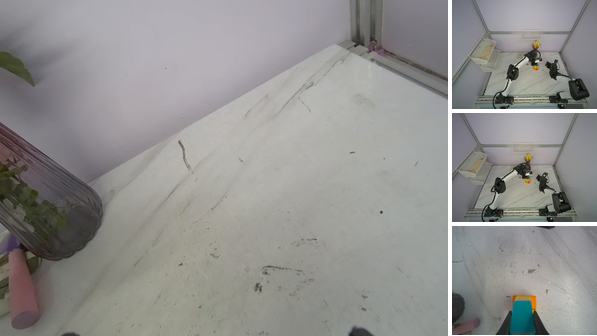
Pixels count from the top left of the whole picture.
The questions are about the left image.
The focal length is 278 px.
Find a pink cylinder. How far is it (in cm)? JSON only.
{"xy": [22, 292], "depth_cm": 31.5}
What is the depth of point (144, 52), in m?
0.380
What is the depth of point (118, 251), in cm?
33.1
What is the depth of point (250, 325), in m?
0.226
